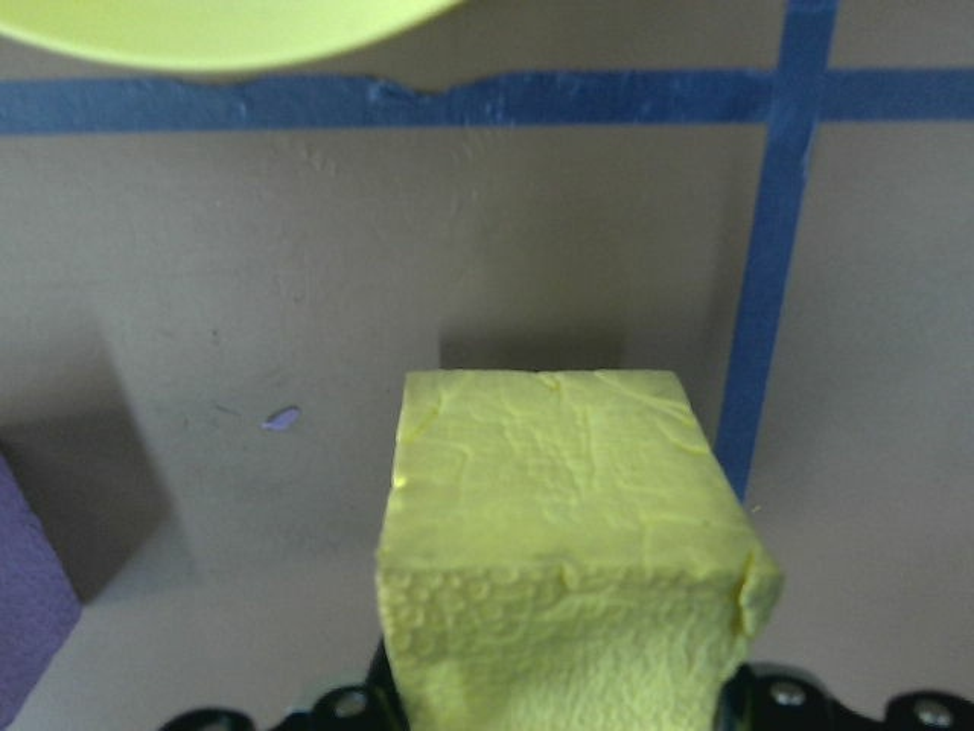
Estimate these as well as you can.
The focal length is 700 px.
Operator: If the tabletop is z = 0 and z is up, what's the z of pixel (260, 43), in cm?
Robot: It's 1.7cm up.
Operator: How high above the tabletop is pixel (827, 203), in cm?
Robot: It's 0.0cm up.
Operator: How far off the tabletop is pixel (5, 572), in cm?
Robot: Its height is 1.8cm.
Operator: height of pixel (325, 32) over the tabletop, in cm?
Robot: Its height is 1.7cm.
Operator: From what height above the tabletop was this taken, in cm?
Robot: The camera is at 14.7cm.
